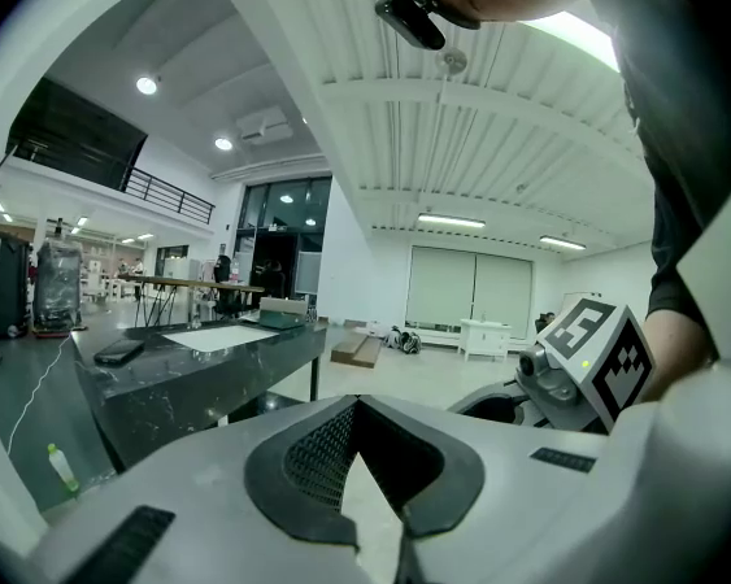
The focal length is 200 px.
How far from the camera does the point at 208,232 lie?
596.4 centimetres

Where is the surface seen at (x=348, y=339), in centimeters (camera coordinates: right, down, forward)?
(-37.5, 107.1, 430.3)

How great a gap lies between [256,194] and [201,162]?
7.631 ft

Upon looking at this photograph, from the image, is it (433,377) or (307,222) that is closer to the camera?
(433,377)

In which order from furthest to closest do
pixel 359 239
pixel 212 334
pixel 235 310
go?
pixel 359 239 → pixel 235 310 → pixel 212 334

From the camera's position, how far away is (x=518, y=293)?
466.0cm

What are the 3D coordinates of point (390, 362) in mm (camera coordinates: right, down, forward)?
(482, 1354, 3598)

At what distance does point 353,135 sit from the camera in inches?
87.67

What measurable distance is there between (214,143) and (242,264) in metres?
4.282

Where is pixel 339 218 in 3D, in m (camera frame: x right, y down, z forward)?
(-0.739, -2.148, 5.490)

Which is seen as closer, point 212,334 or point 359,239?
point 212,334

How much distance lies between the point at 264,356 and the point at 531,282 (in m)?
6.418

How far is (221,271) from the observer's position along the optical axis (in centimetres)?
267.3

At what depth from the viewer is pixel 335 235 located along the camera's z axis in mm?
5510

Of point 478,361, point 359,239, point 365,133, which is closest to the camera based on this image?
point 365,133

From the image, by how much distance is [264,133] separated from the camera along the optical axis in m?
4.360

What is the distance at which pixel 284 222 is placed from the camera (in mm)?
6271

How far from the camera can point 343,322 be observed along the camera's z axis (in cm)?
544.8

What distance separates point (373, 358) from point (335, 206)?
4400 mm

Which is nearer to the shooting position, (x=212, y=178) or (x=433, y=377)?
(x=433, y=377)

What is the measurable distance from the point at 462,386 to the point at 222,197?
30.673 ft

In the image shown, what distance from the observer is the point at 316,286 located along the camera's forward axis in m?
5.936

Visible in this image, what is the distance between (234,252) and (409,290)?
662.0 cm
